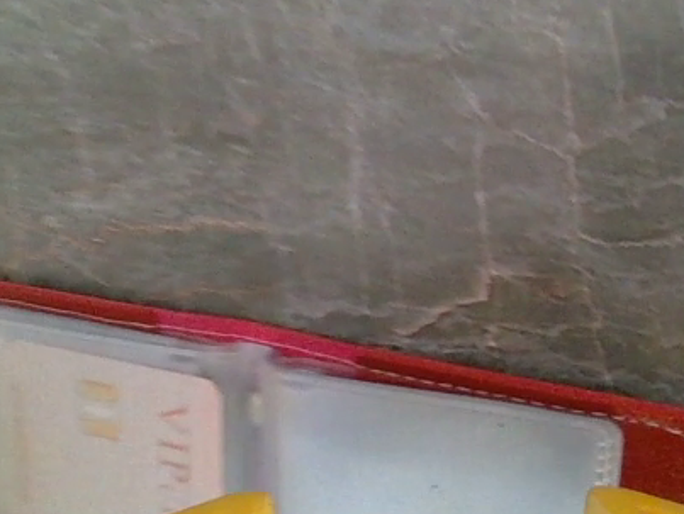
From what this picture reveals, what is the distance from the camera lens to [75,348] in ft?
0.471

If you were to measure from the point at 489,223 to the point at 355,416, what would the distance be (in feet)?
0.142

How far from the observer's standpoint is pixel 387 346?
0.115 metres

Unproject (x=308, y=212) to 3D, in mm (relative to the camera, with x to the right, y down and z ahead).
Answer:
(-6, -8, 117)

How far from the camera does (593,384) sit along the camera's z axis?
0.330ft

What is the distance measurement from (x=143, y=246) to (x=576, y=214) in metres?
0.082

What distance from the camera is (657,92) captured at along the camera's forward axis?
8.9 centimetres

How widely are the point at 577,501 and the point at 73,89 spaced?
0.119 m

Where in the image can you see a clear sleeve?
(435, 462)

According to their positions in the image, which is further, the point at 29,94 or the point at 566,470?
the point at 29,94

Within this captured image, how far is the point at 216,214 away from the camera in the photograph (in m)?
0.125

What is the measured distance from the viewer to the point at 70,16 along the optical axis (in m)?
0.130

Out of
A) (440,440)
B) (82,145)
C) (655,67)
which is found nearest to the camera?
(655,67)

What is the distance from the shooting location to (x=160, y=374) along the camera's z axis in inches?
5.27

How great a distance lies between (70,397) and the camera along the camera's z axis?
14.5 cm

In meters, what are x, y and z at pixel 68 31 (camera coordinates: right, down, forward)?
(-0.051, -0.042, 0.131)

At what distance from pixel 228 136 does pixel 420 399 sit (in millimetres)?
57

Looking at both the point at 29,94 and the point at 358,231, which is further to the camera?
the point at 29,94
